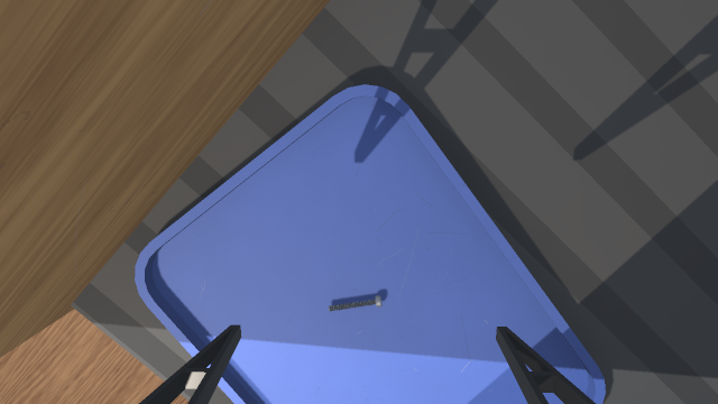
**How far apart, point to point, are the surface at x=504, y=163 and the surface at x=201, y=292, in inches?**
Around 6.6in

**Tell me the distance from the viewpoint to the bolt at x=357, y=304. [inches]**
Around 8.8in

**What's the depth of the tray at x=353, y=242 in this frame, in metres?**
Around 0.220m

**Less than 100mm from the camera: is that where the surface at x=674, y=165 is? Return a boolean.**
False

